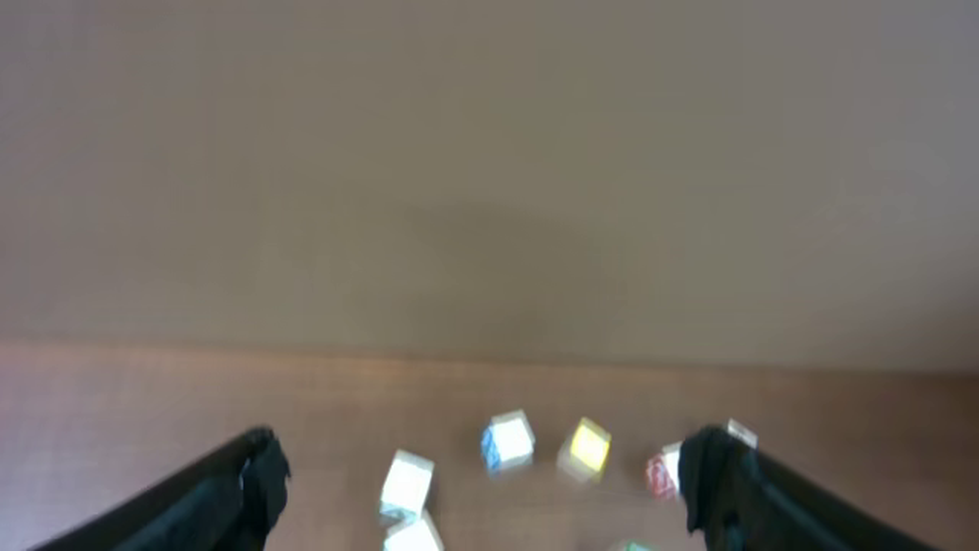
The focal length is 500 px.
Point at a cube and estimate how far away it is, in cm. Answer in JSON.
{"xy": [508, 435], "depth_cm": 40.0}
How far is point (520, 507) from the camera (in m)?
0.397
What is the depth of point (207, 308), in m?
0.352
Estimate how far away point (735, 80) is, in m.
0.266
